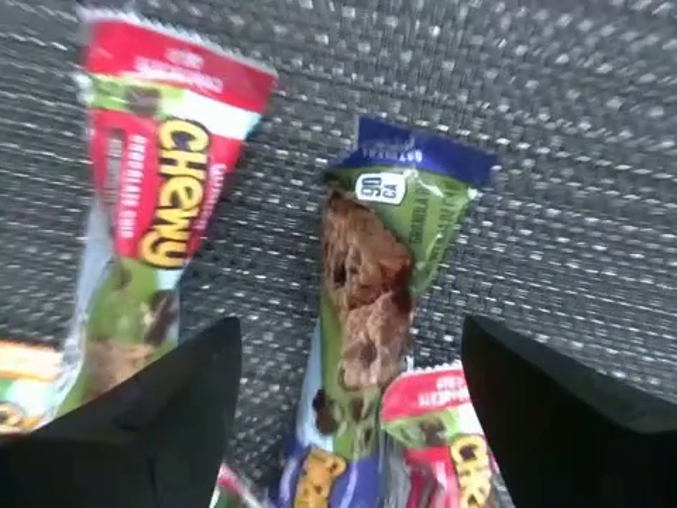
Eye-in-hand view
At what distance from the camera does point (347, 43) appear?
11.8 cm
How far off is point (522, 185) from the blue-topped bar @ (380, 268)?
4.9 cm
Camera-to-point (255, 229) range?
13.3 cm
